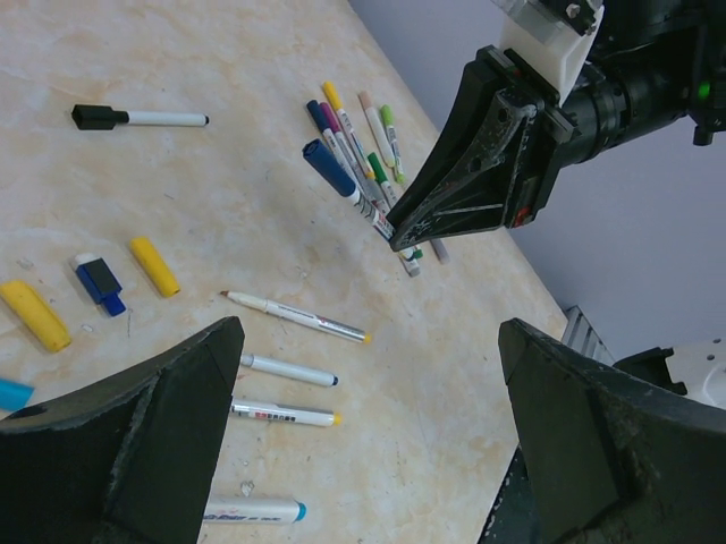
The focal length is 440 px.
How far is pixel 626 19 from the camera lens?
0.250 m

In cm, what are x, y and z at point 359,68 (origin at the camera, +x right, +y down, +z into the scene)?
(-1.4, -30.0, 64.7)

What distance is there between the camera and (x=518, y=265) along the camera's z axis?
0.695 m

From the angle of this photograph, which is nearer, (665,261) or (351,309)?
(351,309)

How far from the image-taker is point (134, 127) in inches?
12.98

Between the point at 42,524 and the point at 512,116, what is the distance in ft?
0.785

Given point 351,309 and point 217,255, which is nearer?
point 217,255

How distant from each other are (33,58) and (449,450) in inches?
17.30

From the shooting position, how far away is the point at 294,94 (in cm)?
49.7

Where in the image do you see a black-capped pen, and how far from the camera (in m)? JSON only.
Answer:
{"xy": [136, 117], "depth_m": 0.323}

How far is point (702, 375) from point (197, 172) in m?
0.476

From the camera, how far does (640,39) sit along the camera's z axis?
0.829 ft

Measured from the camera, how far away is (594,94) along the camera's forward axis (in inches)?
10.21

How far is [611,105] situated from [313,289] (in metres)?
0.250

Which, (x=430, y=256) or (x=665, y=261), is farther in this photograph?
(x=665, y=261)

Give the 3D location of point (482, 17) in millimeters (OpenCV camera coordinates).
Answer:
(180, -404, 695)

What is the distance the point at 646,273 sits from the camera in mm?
701

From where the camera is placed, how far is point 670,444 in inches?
2.50
